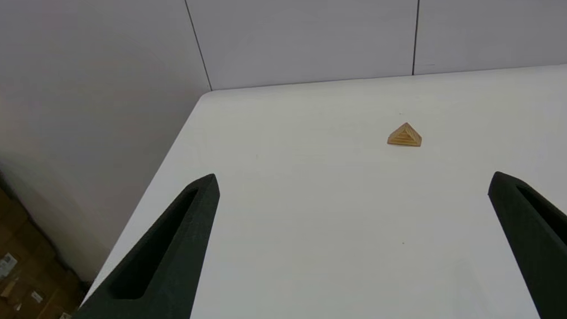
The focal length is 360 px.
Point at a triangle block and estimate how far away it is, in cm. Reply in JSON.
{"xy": [405, 137], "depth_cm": 51.8}
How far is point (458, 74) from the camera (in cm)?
70.3
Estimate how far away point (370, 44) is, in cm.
66.9
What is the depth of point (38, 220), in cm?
101.5
